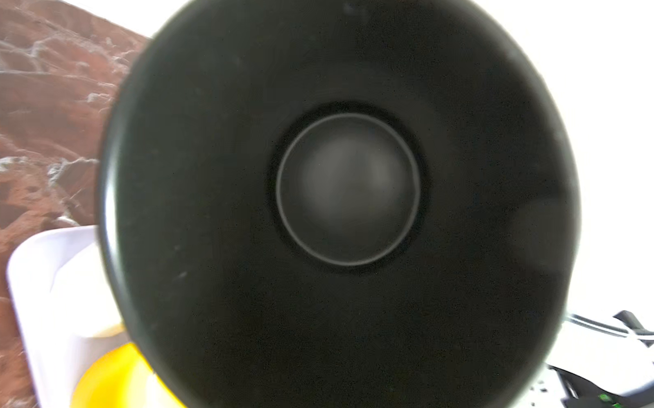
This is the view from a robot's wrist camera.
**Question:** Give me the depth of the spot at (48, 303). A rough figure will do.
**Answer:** Around 239 mm.

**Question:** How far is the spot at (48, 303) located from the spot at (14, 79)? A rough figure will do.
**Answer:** Around 221 mm.

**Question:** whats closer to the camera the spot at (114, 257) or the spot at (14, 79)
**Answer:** The spot at (114, 257) sits closer.

